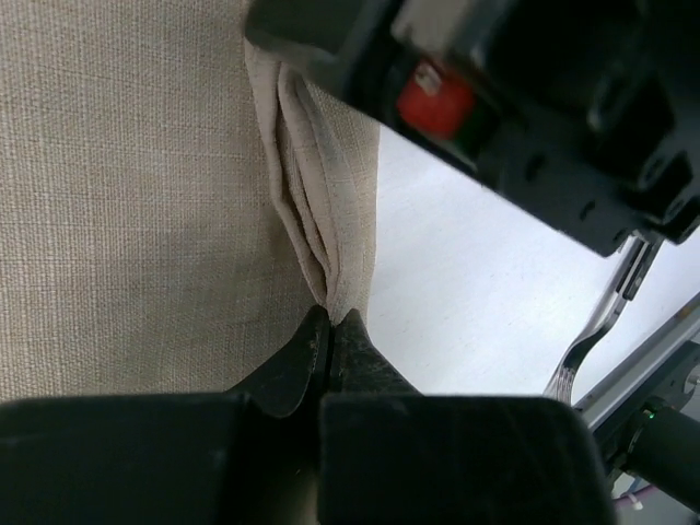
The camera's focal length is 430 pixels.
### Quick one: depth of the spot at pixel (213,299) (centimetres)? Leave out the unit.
13.5

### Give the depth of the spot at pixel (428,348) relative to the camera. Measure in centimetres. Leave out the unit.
19.6

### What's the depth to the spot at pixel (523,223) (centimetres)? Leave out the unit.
20.7

